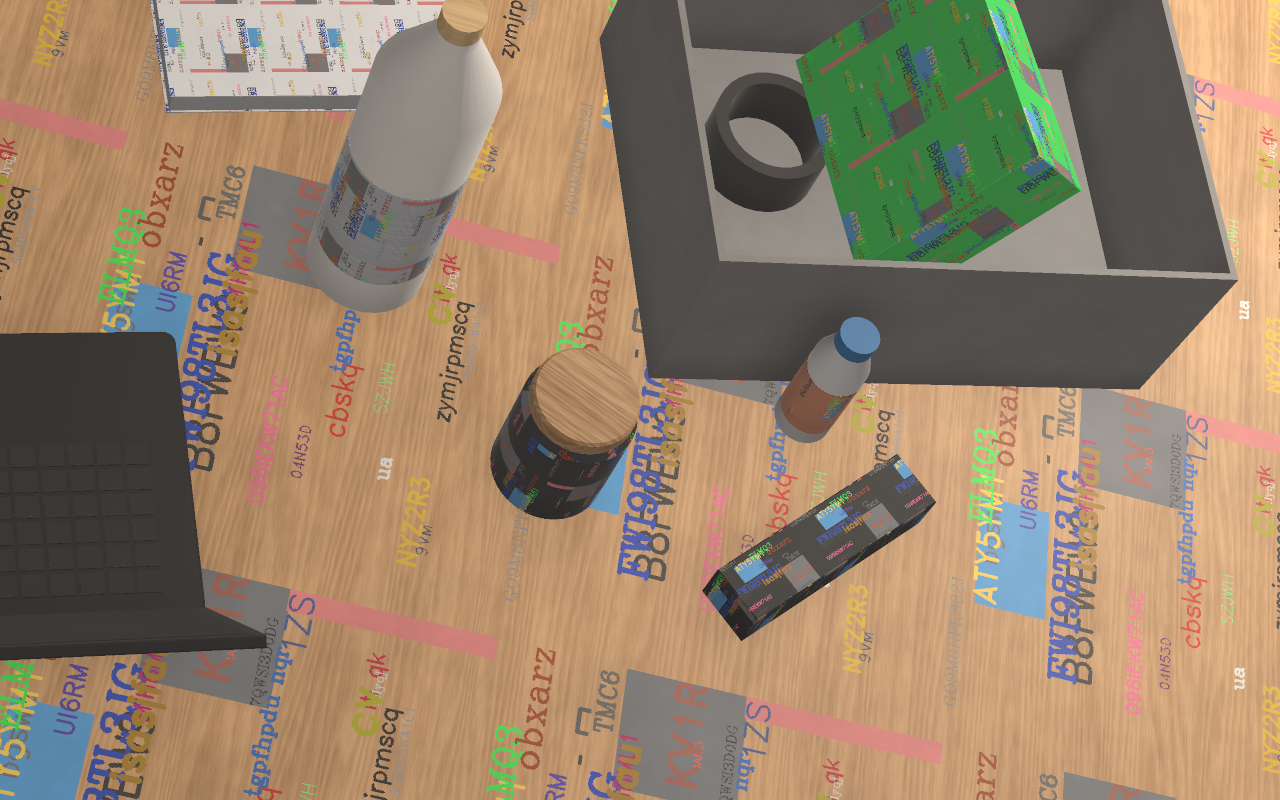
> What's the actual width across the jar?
0.3 feet
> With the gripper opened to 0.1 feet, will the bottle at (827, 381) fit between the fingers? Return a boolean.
False
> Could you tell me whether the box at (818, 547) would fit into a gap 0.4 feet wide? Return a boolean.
True
